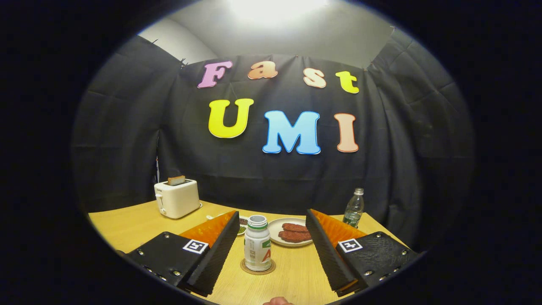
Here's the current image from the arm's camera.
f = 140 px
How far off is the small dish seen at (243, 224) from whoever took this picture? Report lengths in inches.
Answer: 18.6 inches
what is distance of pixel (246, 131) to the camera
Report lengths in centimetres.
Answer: 83.1 centimetres
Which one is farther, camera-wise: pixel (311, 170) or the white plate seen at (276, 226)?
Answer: pixel (311, 170)
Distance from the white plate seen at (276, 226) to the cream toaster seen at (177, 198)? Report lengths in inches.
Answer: 17.0 inches
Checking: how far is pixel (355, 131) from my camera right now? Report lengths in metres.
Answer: 0.800 metres
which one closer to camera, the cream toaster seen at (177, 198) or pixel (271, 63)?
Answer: the cream toaster seen at (177, 198)
